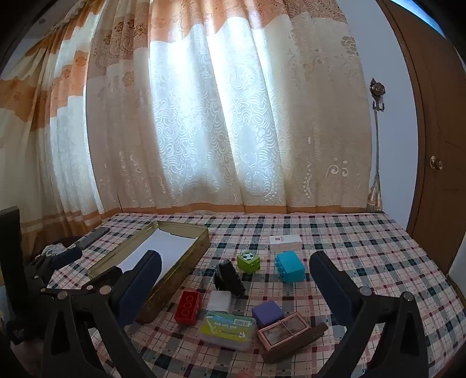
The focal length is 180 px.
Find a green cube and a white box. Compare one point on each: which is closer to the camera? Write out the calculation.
Green cube: pixel (248, 261), depth: about 34.9 cm
White box: pixel (284, 243), depth: about 40.1 cm
Compare the depths: 34.9 < 40.1
Closer: green cube
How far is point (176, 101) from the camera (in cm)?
53.2
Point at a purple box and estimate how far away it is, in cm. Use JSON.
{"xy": [267, 312], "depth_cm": 23.6}
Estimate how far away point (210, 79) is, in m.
0.465
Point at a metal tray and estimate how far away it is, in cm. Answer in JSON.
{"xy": [201, 247], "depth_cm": 42.1}
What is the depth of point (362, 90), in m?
0.375
